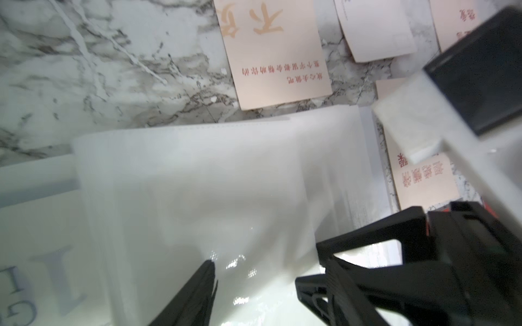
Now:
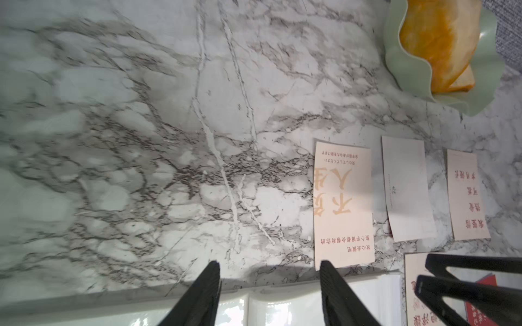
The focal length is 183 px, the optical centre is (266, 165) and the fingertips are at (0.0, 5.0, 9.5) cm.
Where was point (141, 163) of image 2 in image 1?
out of view
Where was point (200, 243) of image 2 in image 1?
[29, 91]
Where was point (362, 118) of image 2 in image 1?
out of view
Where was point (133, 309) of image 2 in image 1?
out of view
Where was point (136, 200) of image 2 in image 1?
out of view
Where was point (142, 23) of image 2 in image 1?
out of view
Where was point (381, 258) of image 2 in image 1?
[341, 90]
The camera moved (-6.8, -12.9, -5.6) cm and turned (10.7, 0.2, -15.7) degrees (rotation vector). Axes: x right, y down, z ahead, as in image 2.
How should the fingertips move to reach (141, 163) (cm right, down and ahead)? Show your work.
Same point in image 1: out of view, so can't triangulate
Estimated depth ≈ 16.8 cm
Right of the camera = (x - centre x) * depth / focal length = (141 - 266) * 16.8 / 183 = -11.5 cm
Down from the camera = (y - centre y) * depth / focal length = (163 - 165) * 16.8 / 183 = -0.2 cm
From the fingertips = (right, down, depth) - fingertips = (-11.5, -0.2, 16.8) - (0.0, 5.0, 9.5) = (-11.5, -5.2, 7.3) cm
If I closed now, would that point be between the fingertips? no
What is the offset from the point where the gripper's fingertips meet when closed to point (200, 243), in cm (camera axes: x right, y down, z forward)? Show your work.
Same point in image 1: (29, 91)
Lens distortion: small
With the camera's turn undone = (29, 91) rotated by (-10.7, -0.2, 15.7) degrees = (69, 73)
Parallax in y = 73 - 243 = -170 px
Pixels from centre = 73 - 165 = -92 px
Depth = (focal length * move down - pixels from centre * move ahead) / parallax = (183 * (-12.9) - (-92) * (-5.6)) / (-170) = (-2360.7 - 515.2) / (-170) = -2875.9 / (-170) = 16.9 cm
Right of the camera ≈ -6.2 cm
Down from the camera ≈ 6.7 cm
From the fingertips = (right, down, depth) - fingertips = (-6.2, 6.7, 16.9) - (0.0, 5.0, 9.5) = (-6.2, 1.7, 7.4) cm
If I closed now, would that point be between the fingertips? no
